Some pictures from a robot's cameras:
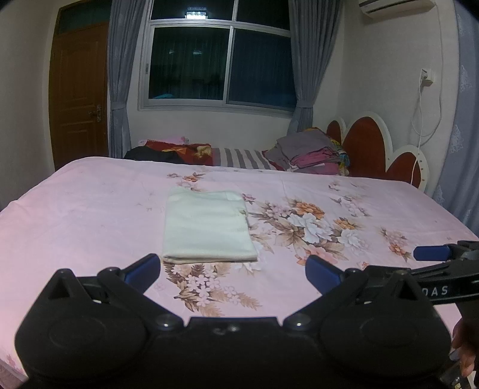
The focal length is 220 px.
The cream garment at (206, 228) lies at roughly 0.44 m from the camera.
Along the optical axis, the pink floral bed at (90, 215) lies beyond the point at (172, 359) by 0.43 m.
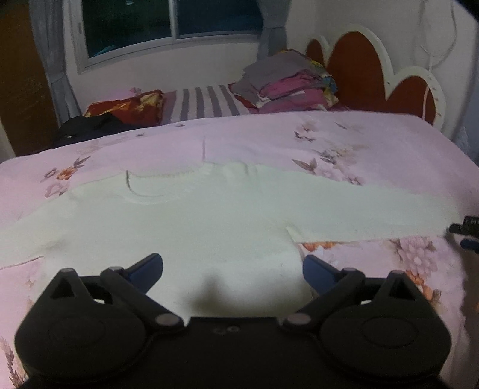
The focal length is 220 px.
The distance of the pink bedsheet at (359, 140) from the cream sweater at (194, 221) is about 0.44 m.
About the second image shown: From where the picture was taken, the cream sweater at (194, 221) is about 0.30 m away.
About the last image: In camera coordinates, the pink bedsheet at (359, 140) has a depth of 0.47 m.
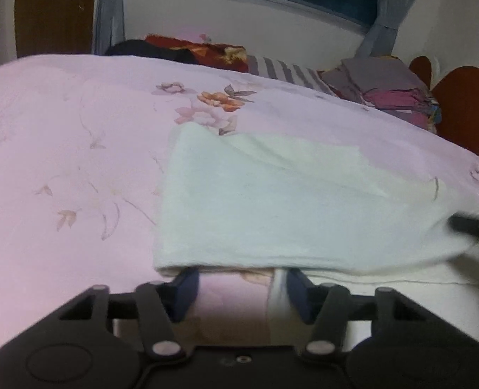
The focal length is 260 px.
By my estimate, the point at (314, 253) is 0.16 m from the camera.
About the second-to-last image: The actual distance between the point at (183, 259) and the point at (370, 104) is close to 1.31 m.
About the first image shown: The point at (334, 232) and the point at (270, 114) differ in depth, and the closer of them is the point at (334, 232).
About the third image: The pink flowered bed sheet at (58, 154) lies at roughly 0.20 m from the camera.
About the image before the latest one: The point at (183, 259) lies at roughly 0.26 m from the camera.
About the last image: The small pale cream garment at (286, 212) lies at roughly 0.19 m from the camera.
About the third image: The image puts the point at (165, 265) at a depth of 0.14 m.
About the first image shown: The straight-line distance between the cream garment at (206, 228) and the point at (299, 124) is 2.05 m.
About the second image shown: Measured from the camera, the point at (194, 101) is 1.42 m away.
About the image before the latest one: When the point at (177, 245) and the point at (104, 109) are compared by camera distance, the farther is the point at (104, 109).
